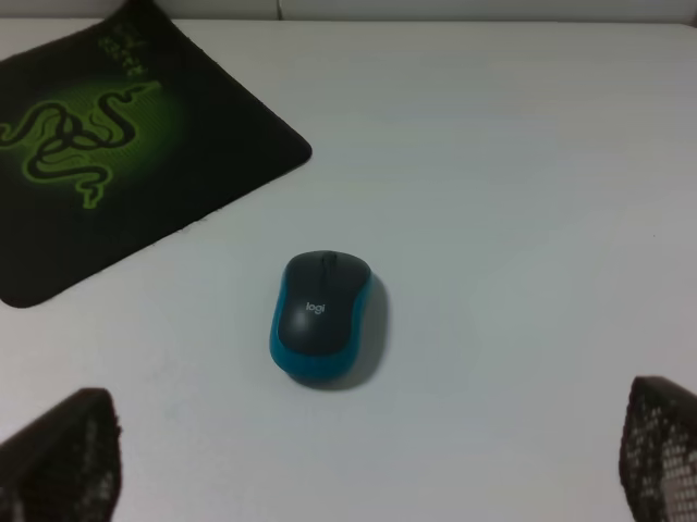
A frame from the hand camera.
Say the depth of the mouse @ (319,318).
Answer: The distance from the camera to the mouse @ (319,318) is 15.2in.
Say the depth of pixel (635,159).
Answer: The distance from the camera to pixel (635,159) is 20.9in.
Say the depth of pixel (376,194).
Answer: The distance from the camera to pixel (376,194) is 19.9in.
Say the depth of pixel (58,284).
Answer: The distance from the camera to pixel (58,284) is 17.8in.
